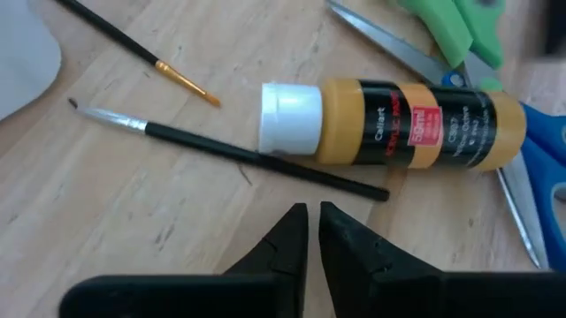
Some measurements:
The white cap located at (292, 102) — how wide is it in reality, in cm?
2.2
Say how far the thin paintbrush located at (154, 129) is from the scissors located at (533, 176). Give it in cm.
16.3
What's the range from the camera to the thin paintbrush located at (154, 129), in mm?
117
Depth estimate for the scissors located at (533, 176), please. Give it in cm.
12.3
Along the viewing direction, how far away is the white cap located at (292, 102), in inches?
4.0
